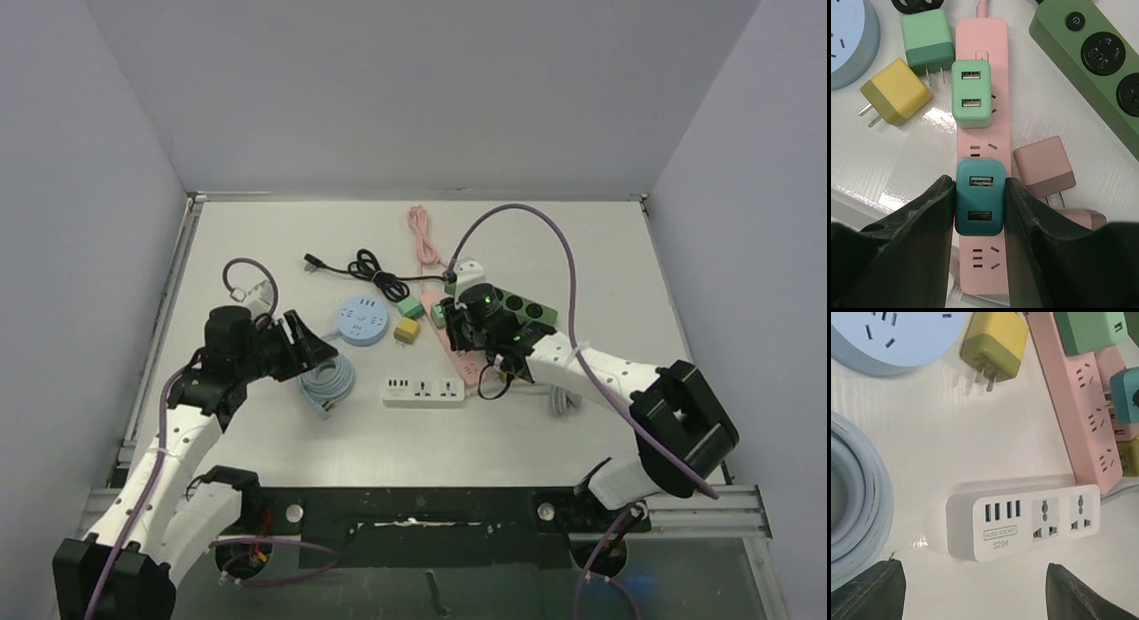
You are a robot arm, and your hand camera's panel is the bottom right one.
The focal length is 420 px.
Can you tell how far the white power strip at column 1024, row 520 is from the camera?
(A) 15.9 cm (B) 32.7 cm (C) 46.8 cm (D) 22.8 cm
(B)

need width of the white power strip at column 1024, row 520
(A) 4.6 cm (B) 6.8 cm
(A)

